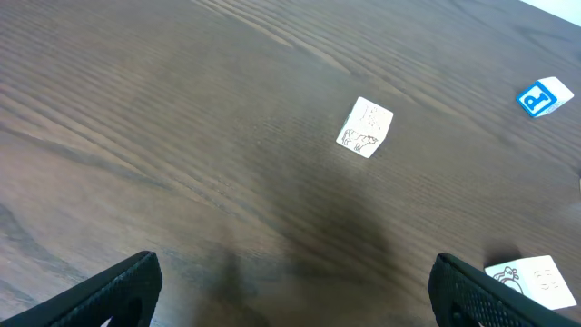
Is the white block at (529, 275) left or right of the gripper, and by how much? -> Right by 15.1 cm.
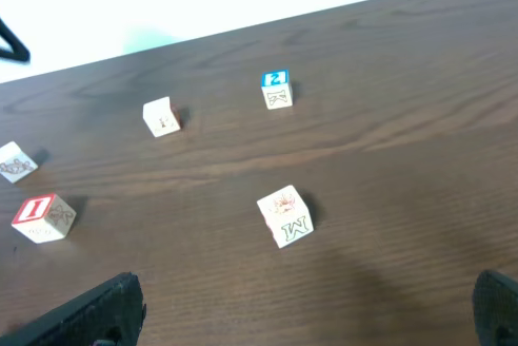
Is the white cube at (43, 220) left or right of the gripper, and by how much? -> Left by 22.4 cm.
